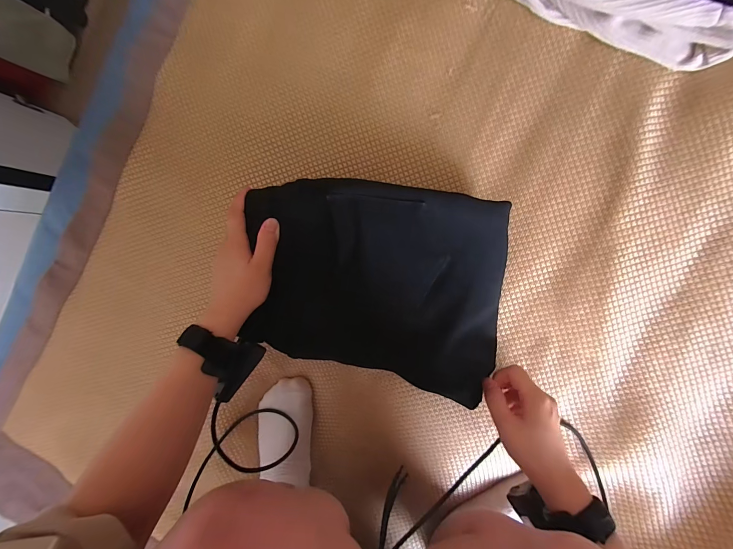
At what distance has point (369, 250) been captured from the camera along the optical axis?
325 millimetres

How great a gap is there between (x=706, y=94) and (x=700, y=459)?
1.357ft

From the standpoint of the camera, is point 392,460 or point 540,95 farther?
point 392,460

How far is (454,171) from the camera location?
0.383 metres

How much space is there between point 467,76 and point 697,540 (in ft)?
1.991

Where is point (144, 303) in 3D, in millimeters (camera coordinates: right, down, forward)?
(-339, 44, 479)

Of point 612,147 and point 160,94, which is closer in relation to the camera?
point 612,147

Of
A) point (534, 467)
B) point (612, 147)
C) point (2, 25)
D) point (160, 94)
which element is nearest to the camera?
point (534, 467)

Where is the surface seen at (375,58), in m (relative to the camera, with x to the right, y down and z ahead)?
(0.011, -0.263, 0.383)

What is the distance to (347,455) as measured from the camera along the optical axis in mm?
486

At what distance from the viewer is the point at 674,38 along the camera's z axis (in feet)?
1.071

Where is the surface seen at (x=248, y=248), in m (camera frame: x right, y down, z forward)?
(-0.124, -0.028, 0.330)

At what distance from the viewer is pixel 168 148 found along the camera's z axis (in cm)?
42.1

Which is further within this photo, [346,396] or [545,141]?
[346,396]

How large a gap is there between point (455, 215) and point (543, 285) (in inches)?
6.17

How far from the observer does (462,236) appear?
1.064 feet

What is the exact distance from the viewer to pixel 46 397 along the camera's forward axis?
496 millimetres

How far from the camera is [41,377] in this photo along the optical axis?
0.486 metres

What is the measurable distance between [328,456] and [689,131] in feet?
2.042

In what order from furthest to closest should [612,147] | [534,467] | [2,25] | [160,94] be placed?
[2,25] > [160,94] > [612,147] > [534,467]

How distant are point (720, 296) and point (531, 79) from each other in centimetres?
32.6

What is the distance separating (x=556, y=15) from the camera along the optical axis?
349mm

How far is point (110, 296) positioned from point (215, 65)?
0.365 metres
